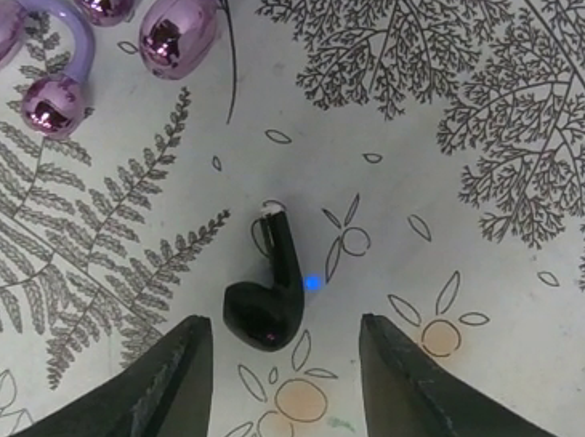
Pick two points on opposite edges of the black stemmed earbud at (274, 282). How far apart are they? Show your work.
Physical size ≈ 2.4 cm
Edges: (247, 342), (292, 243)
Size in the image = √((292 − 247)² + (342 − 243)²) = 109 px
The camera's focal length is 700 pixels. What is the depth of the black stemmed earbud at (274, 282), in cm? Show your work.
Distance = focal length × physical size ÷ size in the image = 700 × 2.4 ÷ 109 = 15.4 cm
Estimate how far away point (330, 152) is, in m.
0.154
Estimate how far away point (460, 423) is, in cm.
8.7
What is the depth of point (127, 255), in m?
0.160
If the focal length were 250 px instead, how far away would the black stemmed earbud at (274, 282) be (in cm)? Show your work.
Distance = focal length × physical size ÷ size in the image = 250 × 2.4 ÷ 109 = 5.5 cm
